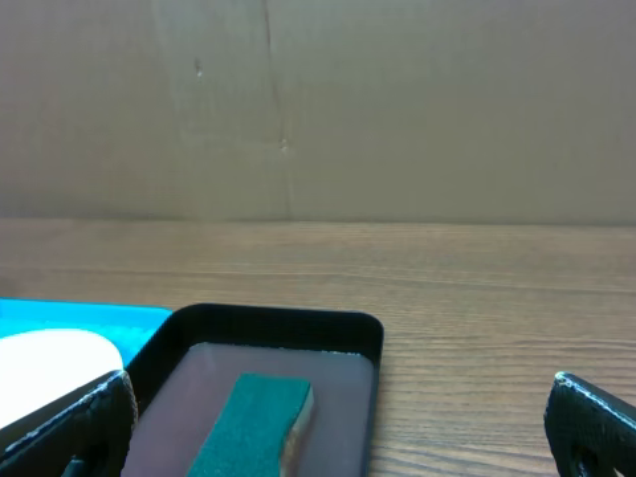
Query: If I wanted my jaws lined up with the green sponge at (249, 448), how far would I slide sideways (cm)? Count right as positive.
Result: -5.4
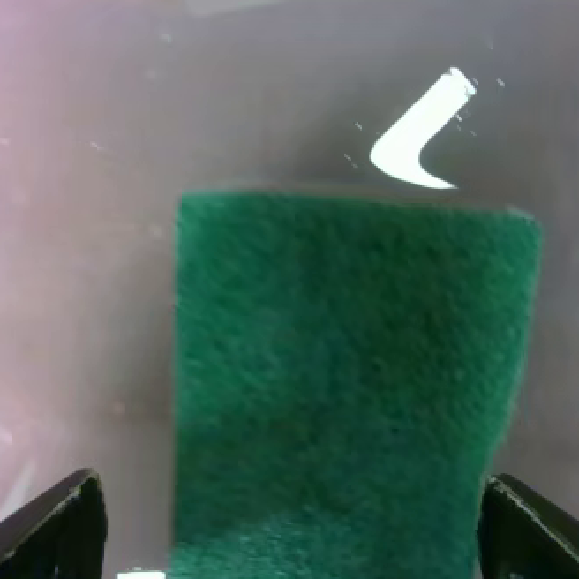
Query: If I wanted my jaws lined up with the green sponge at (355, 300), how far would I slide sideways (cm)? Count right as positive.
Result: 1.0
